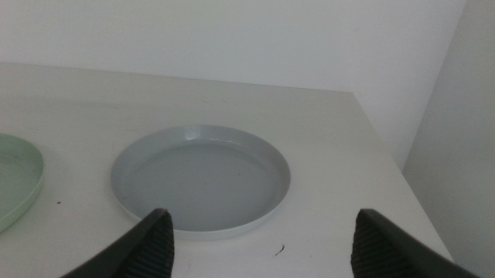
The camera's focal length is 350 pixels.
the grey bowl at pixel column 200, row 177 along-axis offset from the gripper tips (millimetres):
254
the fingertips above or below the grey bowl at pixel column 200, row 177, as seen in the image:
below
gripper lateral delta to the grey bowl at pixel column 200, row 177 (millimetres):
left by 61
